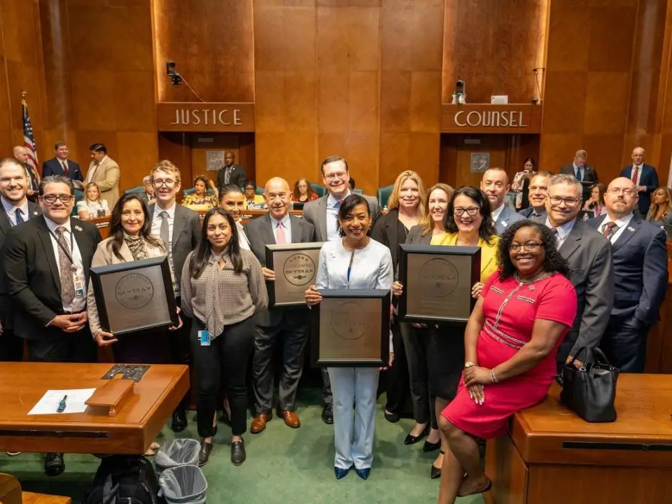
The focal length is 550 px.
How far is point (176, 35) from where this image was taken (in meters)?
11.5

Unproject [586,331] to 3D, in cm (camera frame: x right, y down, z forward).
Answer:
(129, 41, 285)

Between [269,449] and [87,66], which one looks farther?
[87,66]

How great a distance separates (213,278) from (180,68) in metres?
9.73

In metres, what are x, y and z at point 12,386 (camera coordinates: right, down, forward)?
(-1.63, 0.67, 2.74)

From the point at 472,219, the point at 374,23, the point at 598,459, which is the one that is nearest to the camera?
the point at 598,459

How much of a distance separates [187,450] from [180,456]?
53mm

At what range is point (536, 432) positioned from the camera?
2.29 metres

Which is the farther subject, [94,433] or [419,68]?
[419,68]

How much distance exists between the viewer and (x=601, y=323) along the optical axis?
2840 mm

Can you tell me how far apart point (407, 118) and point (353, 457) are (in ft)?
28.4

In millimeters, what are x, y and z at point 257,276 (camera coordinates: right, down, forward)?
(-477, 152, 3352)

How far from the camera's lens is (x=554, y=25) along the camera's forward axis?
10.6m

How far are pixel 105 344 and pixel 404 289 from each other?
5.55 feet

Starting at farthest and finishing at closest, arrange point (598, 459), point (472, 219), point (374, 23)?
point (374, 23), point (472, 219), point (598, 459)

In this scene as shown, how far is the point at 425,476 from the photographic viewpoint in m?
3.28

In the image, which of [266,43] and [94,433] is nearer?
[94,433]

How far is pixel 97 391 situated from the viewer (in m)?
2.52

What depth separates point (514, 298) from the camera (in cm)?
247

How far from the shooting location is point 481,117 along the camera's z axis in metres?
10.9

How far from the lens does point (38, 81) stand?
10.3 meters

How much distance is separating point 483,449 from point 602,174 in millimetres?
9272

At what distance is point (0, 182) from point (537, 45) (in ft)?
35.2
